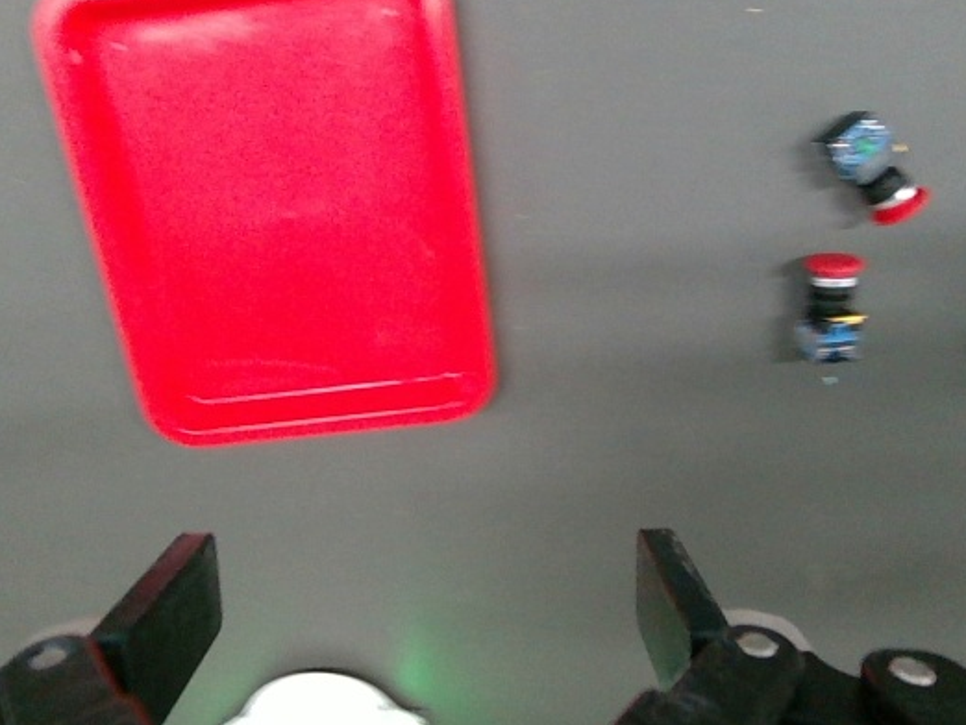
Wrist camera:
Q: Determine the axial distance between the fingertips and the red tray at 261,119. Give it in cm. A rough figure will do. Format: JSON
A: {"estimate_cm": 35}
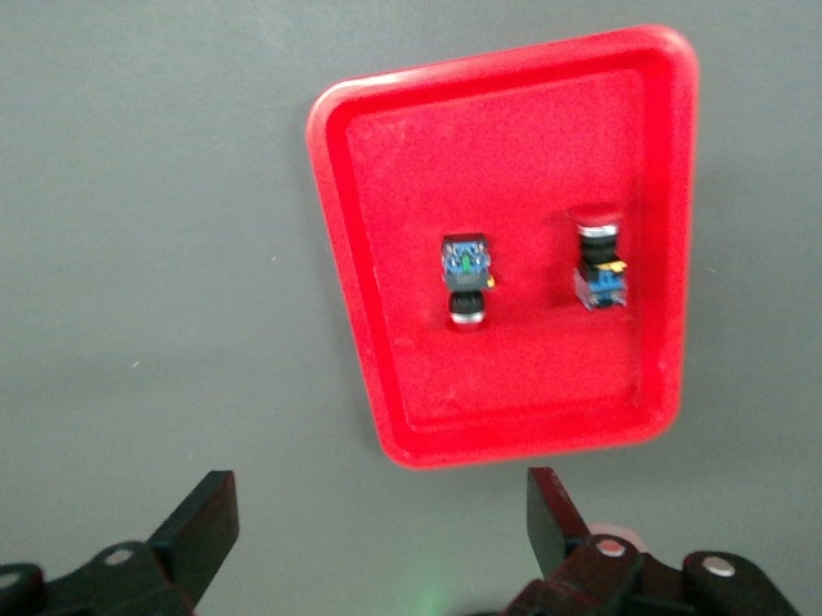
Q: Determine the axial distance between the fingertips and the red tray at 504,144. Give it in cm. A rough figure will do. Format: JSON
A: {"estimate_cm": 22}
